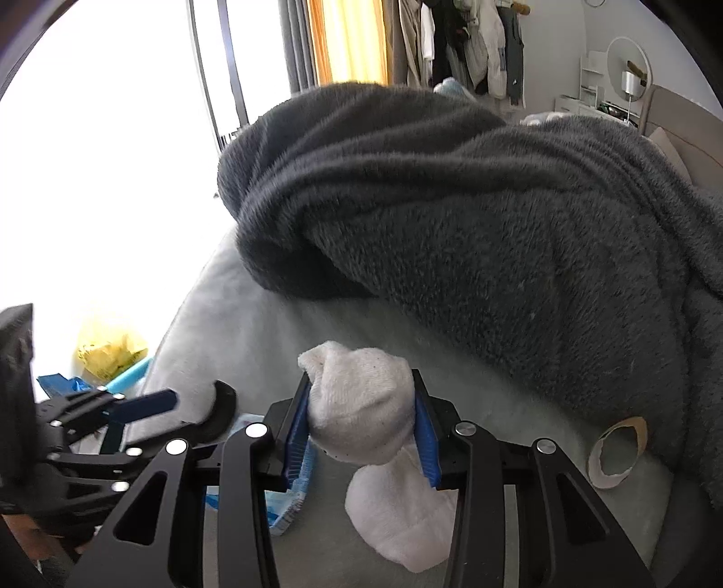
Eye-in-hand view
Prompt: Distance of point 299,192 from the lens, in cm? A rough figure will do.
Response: 17 centimeters

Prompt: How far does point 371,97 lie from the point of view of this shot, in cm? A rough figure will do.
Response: 22 centimeters

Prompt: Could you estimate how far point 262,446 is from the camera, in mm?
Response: 69 millimeters

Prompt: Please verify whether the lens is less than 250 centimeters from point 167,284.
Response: yes

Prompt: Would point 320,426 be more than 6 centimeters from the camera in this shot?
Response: yes

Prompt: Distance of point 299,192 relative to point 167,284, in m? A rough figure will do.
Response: 1.26 meters

